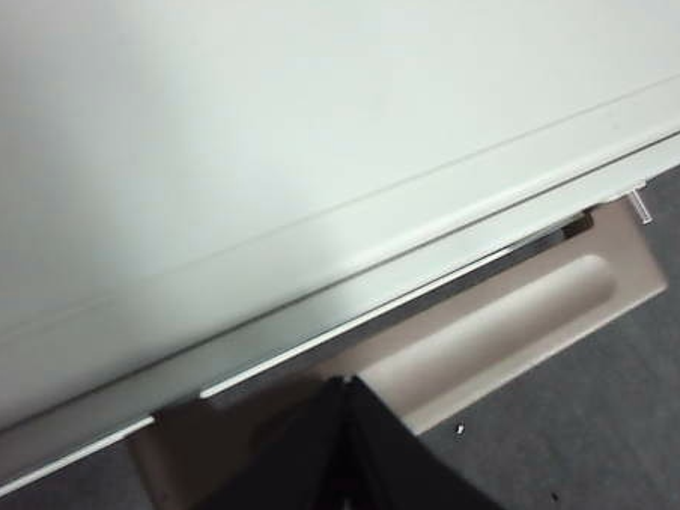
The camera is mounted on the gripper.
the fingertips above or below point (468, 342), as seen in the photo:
Below.
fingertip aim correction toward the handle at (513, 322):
Right: 37 mm, then up: 5 mm.
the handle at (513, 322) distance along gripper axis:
33 mm.
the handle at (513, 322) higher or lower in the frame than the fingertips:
Higher.
